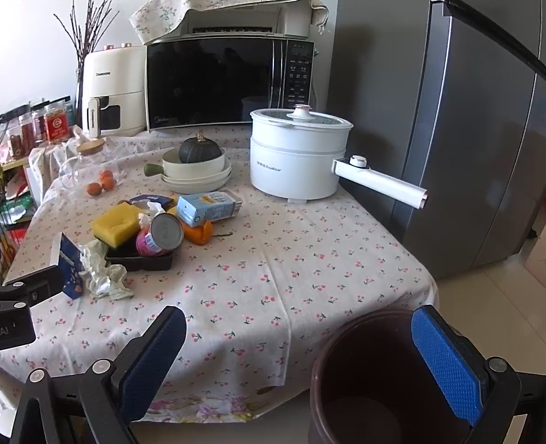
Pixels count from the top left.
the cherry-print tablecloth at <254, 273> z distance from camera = 38.8 centimeters.
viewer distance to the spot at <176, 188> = 57.8 centimeters.
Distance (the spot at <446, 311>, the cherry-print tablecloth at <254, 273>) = 66.5 centimeters.
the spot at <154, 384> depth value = 7.8 centimeters.
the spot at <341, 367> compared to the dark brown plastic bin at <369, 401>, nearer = The spot at <341, 367>.
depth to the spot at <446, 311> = 68.4 centimeters.
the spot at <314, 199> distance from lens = 59.5 centimeters.
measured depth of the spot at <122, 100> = 66.7 centimeters.
